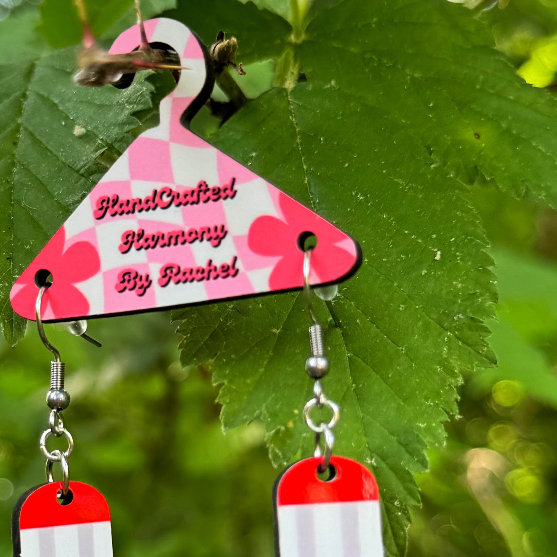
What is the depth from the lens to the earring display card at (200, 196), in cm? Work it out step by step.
Edges: (23, 271), (355, 268)
Real size across the line of sight ≈ 4.4 cm
Apparent size = sqrt((355 - 23)^2 + (271 - 268)^2) = 332 px
Focal length ≈ 920 px
Distance from the camera = focal length * real size / apparent size = 920 * 4.4 / 332 = 12.2 cm
